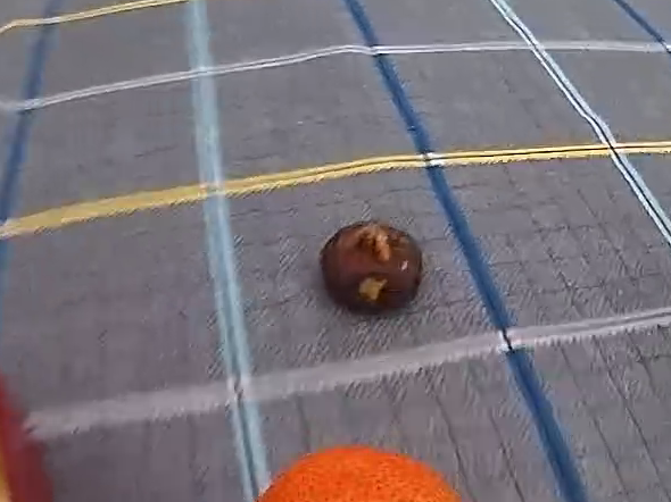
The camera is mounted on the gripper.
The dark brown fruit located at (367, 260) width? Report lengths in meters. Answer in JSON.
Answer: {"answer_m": 0.038}
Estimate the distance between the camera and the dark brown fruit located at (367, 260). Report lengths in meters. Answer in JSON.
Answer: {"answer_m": 0.257}
